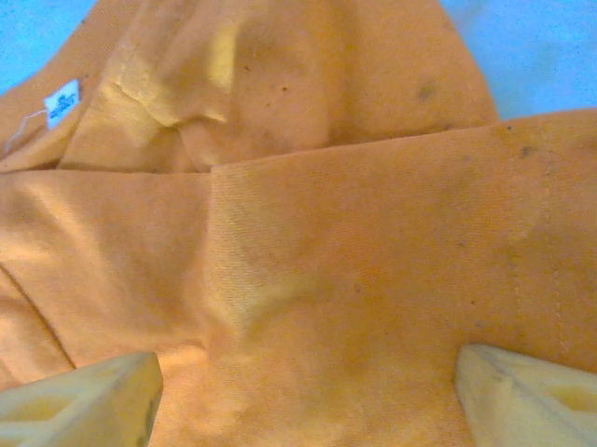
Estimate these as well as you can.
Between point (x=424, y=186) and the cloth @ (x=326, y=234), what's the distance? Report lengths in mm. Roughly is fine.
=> 28
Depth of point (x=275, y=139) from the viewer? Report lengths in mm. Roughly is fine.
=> 103
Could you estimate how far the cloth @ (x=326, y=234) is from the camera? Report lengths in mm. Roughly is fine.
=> 97
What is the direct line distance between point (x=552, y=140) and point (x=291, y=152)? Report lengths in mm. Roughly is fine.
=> 66
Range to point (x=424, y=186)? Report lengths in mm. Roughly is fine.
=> 94
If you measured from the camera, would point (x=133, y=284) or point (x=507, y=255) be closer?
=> point (x=507, y=255)
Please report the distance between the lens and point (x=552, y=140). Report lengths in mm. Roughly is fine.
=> 88
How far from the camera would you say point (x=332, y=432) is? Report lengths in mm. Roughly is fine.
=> 95
